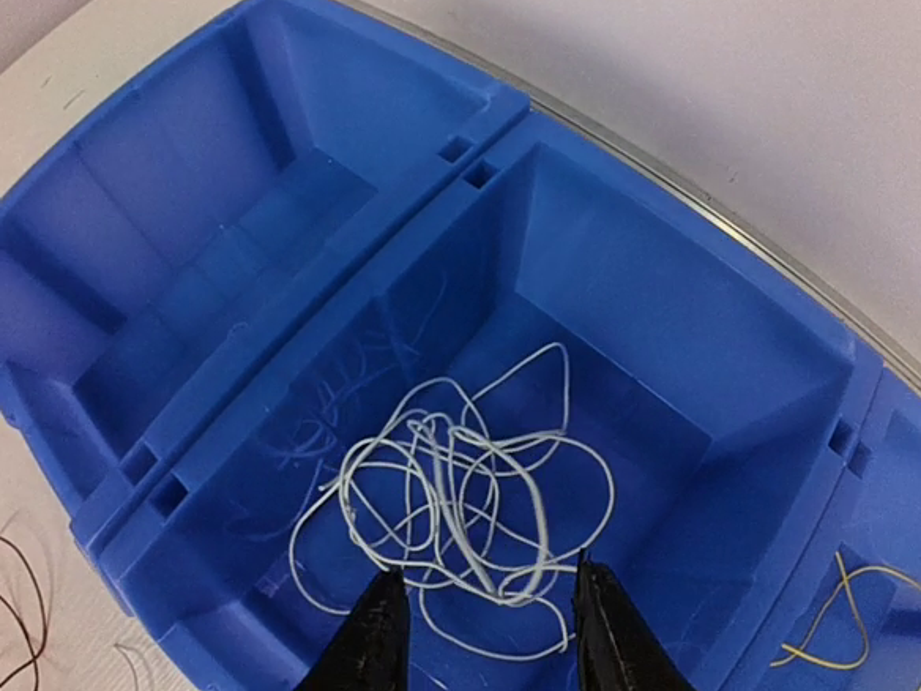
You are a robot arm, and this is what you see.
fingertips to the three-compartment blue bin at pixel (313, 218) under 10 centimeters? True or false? false
